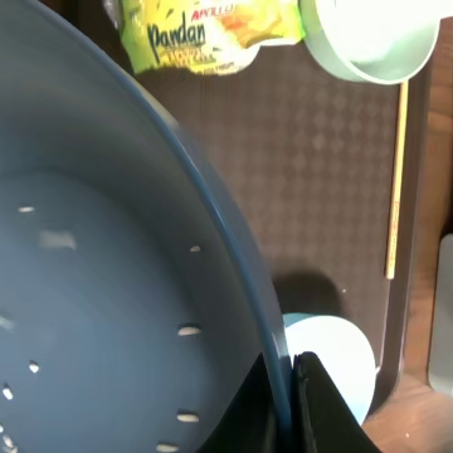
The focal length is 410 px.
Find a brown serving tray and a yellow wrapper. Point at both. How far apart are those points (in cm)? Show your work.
Brown serving tray: pixel (292, 127), depth ≈ 32.1 cm
Yellow wrapper: pixel (201, 37), depth ≈ 27.1 cm
Offset across the image ≈ 7.8 cm
Depth offset = 32.1 - 27.1 = 5.0 cm
Total distance = √(offset across the image² + depth offset²) = √(7.8² + 5.0²) = 9.3 cm
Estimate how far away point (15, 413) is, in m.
0.139
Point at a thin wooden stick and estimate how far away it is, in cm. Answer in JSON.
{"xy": [400, 137], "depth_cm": 37.1}
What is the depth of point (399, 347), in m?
0.389
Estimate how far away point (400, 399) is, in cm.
41.9
